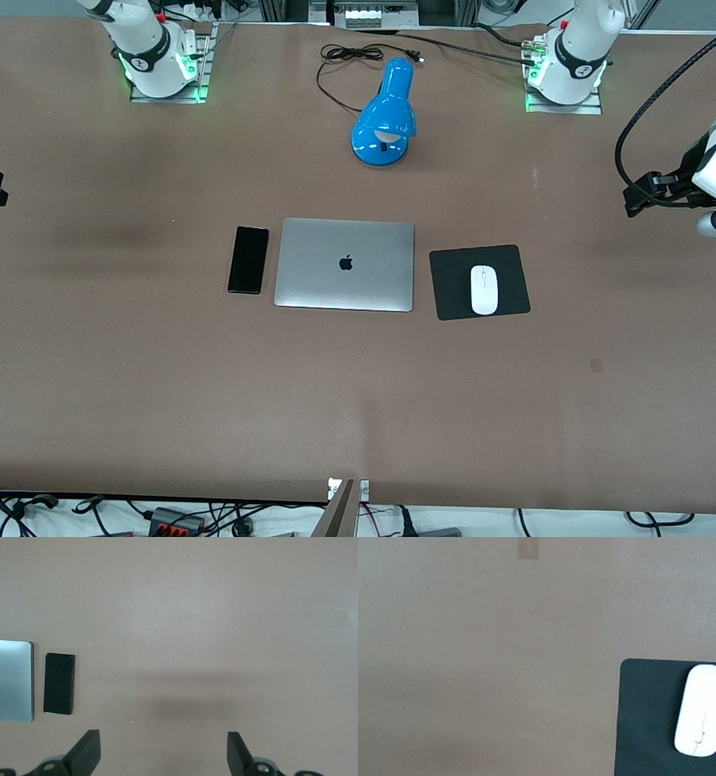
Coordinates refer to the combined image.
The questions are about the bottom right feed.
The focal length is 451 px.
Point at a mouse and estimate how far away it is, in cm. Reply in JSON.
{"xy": [702, 711], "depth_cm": 53.7}
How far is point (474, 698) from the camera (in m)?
0.56
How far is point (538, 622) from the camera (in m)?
0.54
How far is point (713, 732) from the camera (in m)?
0.54
